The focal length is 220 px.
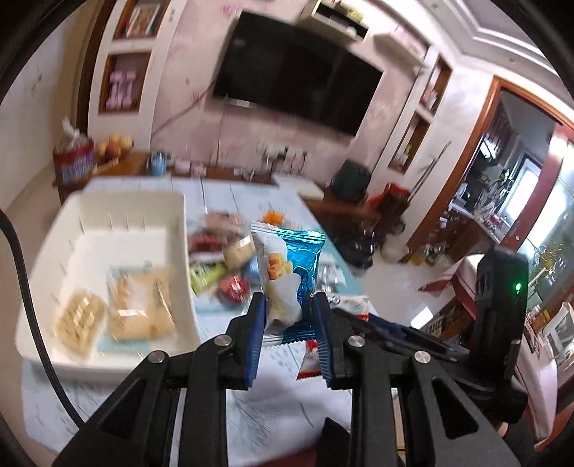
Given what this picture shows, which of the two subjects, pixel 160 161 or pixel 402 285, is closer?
pixel 160 161

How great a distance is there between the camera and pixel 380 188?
1893 mm

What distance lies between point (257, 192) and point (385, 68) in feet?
5.090

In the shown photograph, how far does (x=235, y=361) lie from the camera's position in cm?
7.0

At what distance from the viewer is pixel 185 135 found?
46.39 inches

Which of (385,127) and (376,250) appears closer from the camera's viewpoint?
(385,127)

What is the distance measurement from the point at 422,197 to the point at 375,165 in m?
0.540

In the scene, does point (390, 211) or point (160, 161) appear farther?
point (390, 211)

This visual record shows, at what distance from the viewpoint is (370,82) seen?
3.956 ft

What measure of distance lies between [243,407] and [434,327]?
1494 millimetres

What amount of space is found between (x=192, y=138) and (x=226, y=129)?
0.228 metres

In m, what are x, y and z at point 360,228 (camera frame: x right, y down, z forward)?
(0.523, -0.103, 1.493)

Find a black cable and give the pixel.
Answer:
[25, 287]

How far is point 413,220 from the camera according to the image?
6.088 feet

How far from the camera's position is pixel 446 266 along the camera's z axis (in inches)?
91.58

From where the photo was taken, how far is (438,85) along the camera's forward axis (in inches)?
49.29

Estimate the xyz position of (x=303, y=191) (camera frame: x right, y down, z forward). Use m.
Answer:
(0.115, -0.333, 1.400)
